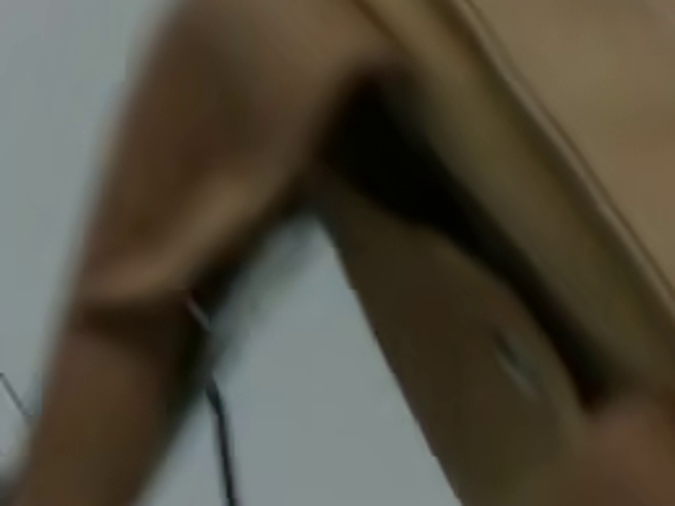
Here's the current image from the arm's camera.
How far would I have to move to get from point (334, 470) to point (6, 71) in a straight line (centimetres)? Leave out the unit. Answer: 27.3
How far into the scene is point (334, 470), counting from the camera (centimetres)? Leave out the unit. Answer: 85.4
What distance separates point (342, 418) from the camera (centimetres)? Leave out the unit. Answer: 85.9
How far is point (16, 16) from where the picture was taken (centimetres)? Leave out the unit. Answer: 82.4
